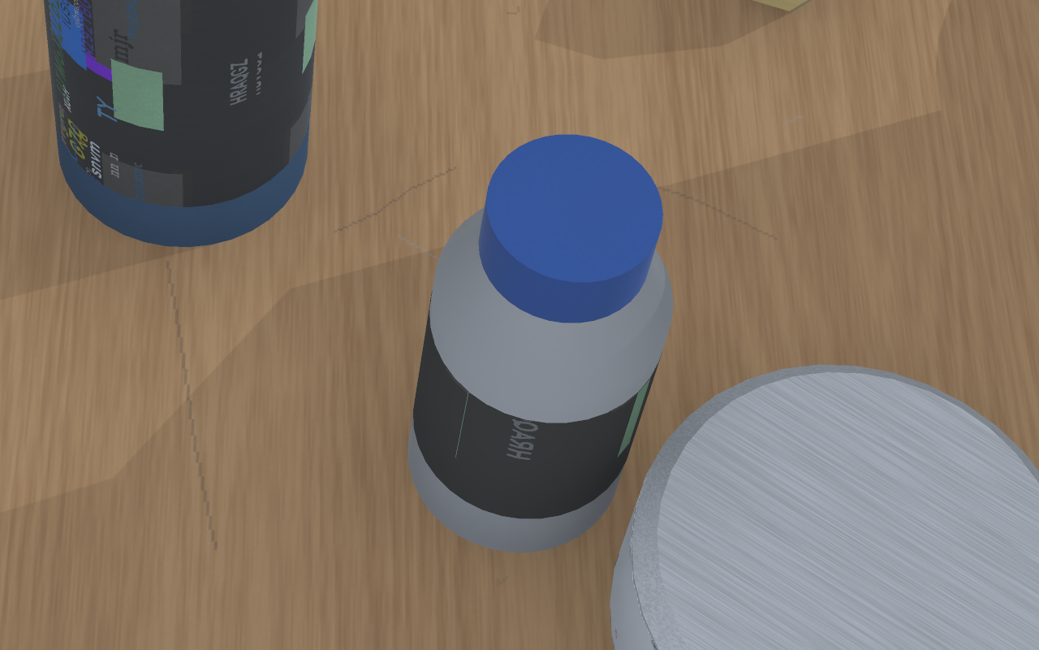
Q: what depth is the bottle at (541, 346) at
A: 15.7 inches
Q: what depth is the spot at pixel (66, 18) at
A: 17.0 inches
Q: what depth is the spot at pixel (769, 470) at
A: 17.0 inches
